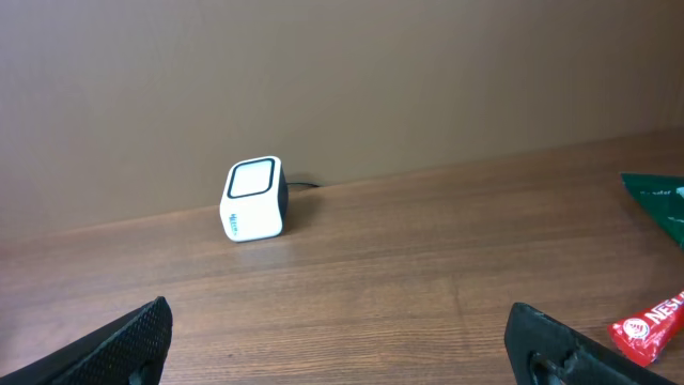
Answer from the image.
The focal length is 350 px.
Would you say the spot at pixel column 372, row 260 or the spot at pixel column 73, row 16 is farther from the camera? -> the spot at pixel column 73, row 16
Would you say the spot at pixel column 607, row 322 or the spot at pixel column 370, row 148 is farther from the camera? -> the spot at pixel column 370, row 148
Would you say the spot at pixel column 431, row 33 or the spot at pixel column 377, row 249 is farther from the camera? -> the spot at pixel column 431, row 33
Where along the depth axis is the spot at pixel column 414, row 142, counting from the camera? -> ~23.8 inches
